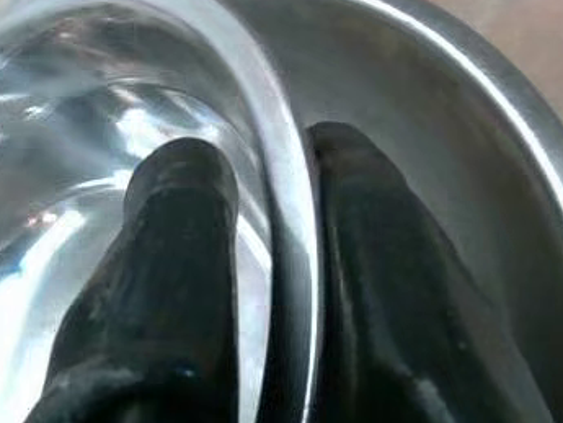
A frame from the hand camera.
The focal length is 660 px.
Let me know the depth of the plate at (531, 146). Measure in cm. Roughly 10.4 cm.
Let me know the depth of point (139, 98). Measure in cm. Roughly 13.5 cm.
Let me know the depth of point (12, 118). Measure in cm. Roughly 15.0 cm.
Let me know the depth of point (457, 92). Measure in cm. Roughly 11.3 cm.
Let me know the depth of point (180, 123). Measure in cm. Roughly 13.0 cm.
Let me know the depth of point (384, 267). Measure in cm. Roughly 6.2 cm.
